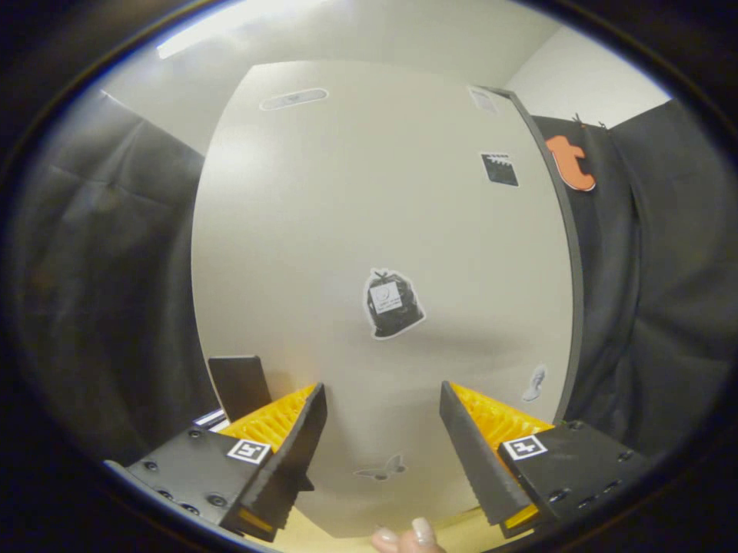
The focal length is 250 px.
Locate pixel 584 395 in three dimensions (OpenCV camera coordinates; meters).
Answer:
(0.662, 0.420, 0.474)

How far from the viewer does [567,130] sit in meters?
0.484

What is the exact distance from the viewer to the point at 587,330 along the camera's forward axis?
19.07 inches

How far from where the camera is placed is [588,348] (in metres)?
0.479

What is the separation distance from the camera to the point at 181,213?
0.662 metres

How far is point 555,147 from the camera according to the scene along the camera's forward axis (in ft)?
1.628

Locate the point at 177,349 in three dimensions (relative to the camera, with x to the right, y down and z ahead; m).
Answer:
(-0.587, 0.240, 0.570)

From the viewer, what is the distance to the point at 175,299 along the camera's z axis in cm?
60.9

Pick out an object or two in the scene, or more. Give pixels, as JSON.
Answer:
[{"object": "shoe cabinet door", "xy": [367, 230]}, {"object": "dark rectangular handle", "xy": [240, 384]}]

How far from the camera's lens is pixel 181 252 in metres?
0.659

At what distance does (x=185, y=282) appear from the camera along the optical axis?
26.11 inches
